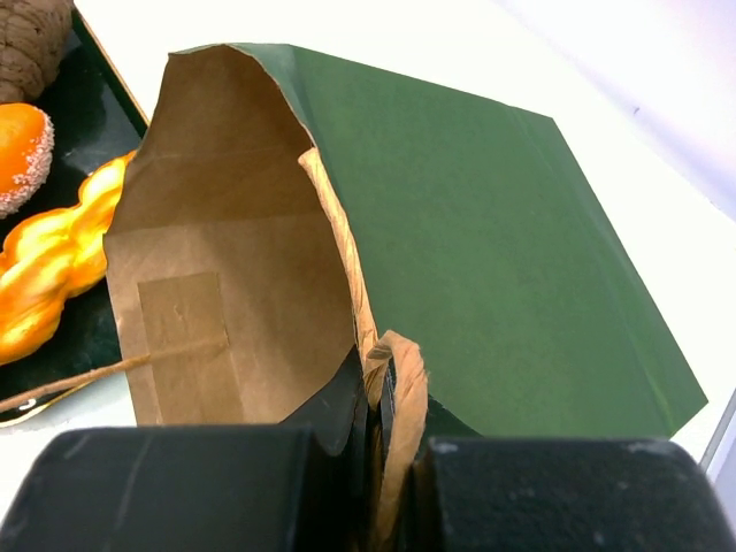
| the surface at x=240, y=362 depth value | 23.7cm |
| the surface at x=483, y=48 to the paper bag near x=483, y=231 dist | 34.3cm |
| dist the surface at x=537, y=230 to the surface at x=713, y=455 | 29.2cm |
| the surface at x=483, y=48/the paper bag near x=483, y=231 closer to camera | the paper bag near x=483, y=231 |
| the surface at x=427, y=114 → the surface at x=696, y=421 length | 34.5cm |
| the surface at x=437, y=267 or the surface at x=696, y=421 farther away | the surface at x=696, y=421 |
